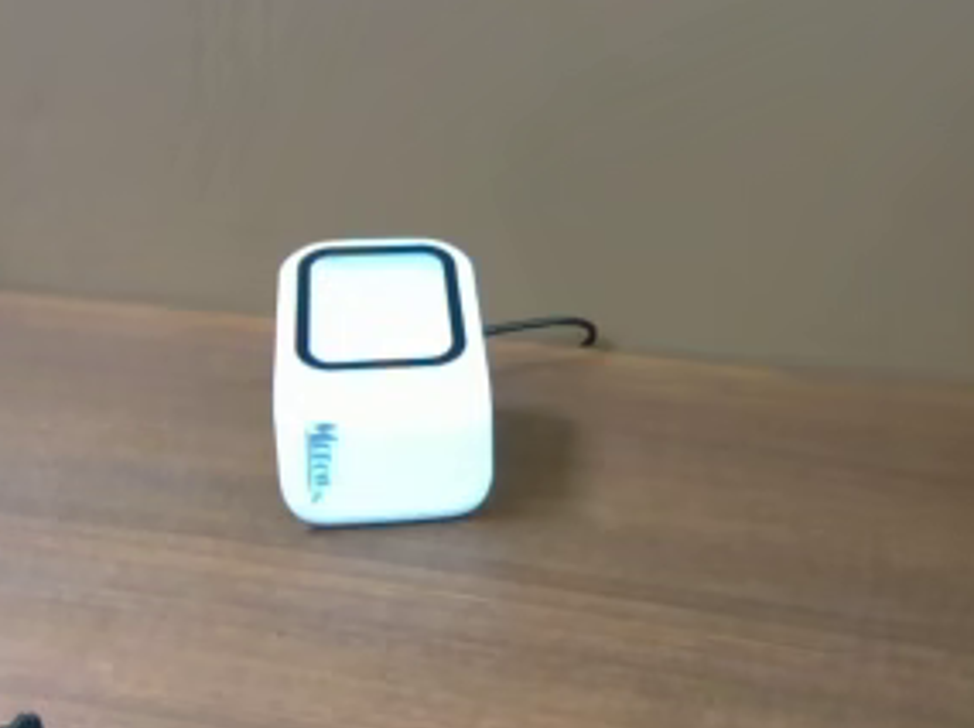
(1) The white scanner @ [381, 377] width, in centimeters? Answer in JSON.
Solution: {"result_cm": 8.7}
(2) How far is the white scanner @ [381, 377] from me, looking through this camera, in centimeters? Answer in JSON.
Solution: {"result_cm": 46.0}
